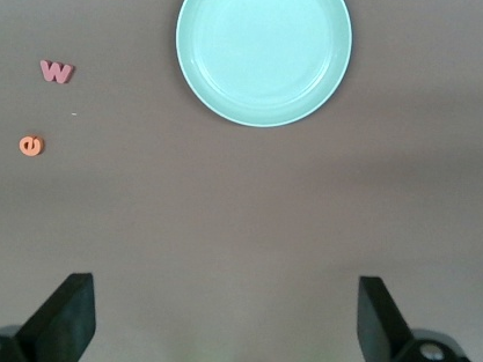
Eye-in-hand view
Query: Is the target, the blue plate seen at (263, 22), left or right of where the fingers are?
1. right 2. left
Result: 1
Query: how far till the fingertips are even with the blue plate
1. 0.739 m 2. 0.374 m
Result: 2
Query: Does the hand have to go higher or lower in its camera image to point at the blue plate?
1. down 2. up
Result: 2
